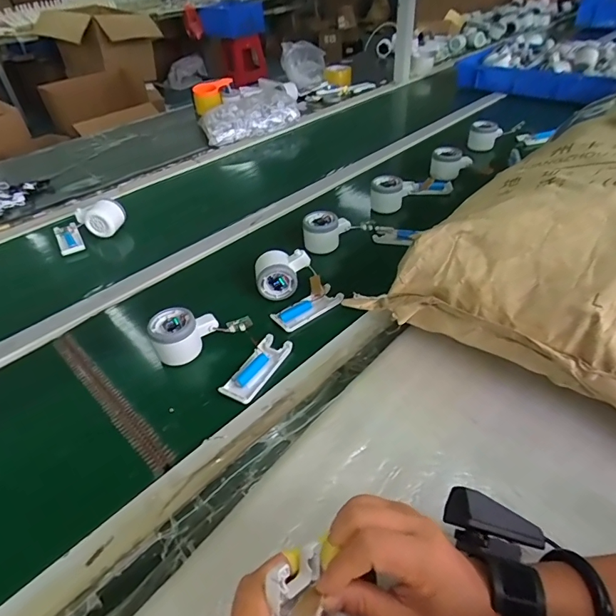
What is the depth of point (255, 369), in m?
0.523
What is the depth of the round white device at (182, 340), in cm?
55.1
